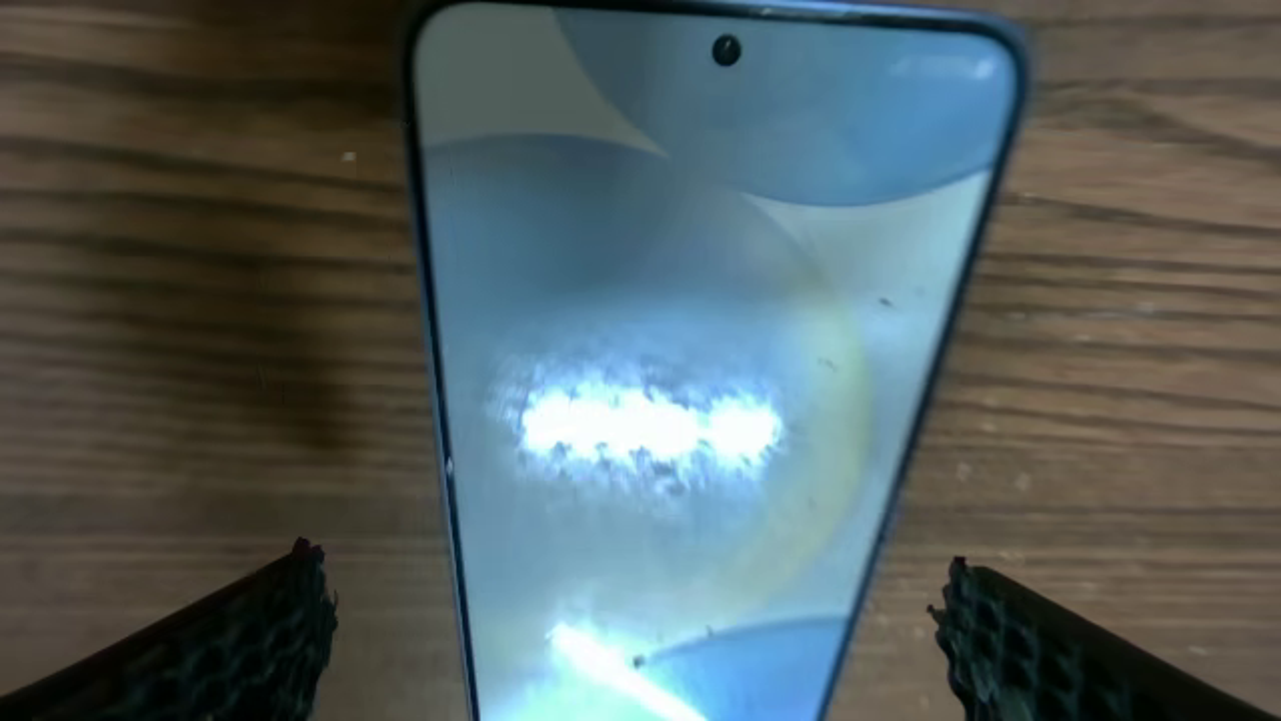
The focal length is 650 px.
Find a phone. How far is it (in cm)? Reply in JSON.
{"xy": [705, 169], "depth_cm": 8.9}
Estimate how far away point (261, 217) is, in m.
0.089
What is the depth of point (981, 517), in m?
0.125
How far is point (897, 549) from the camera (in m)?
0.128
